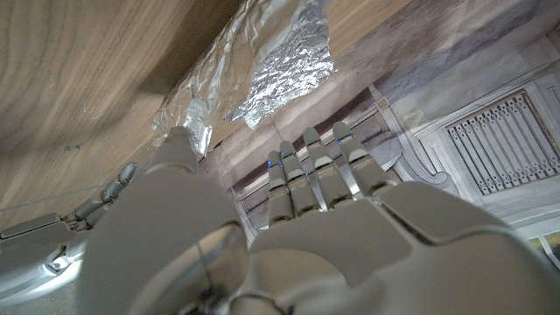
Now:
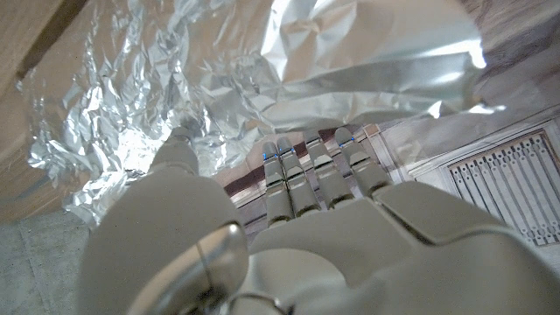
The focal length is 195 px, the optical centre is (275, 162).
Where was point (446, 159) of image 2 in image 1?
[444, 121]
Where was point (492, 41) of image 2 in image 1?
[483, 18]
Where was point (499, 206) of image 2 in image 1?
[489, 155]
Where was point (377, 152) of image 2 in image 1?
[387, 122]
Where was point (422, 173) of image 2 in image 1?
[424, 135]
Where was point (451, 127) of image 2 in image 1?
[448, 94]
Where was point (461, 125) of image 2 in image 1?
[456, 92]
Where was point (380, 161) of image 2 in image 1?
[390, 128]
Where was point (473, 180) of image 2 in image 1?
[467, 136]
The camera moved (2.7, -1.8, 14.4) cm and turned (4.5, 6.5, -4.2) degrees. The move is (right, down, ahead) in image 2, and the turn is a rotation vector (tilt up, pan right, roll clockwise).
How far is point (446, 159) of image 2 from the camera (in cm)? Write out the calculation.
Match in image 1: (444, 121)
Lens distortion: small
Corrected for the turn = (444, 121) rotated by (-4.5, -6.5, 4.2) degrees = (409, 150)
Shift in x = 409 - 446 = -37 px
Pixels from centre = 409 - 275 = 134 px
Depth = (focal length * move right - pixels from centre * move ahead) / shift = (195 * 2.7 - 134 * 14.4) / (-37) = (526.5 - 1929.6) / (-37) = -1403.1 / (-37) = 37.9 cm
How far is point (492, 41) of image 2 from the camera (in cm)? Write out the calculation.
Match in image 1: (483, 18)
Lens distortion: small, but non-square pixels can throw off triangulation
Depth: about 36.0 cm
